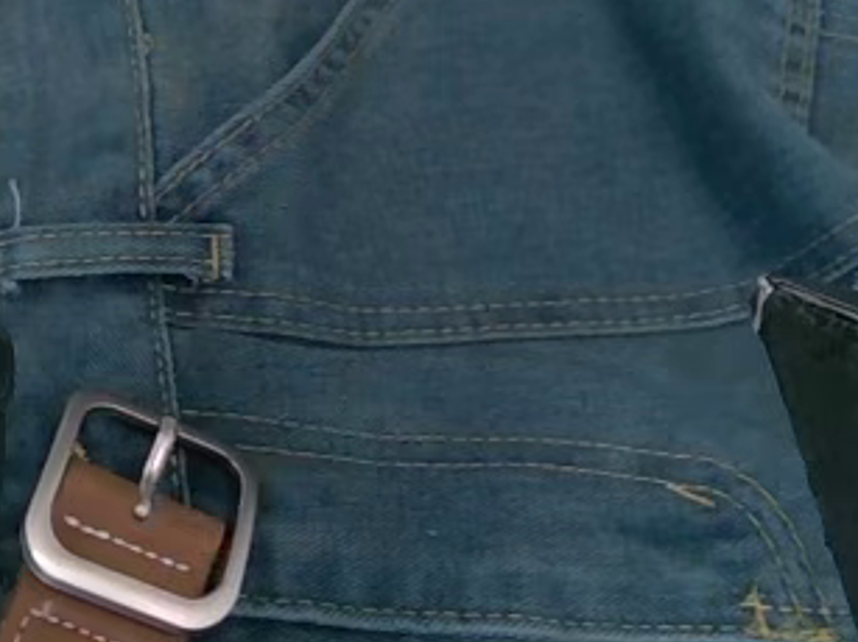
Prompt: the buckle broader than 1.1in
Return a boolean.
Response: True

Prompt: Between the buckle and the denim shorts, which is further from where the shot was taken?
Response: The denim shorts.

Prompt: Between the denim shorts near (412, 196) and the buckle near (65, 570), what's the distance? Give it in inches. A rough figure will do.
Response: 5in.

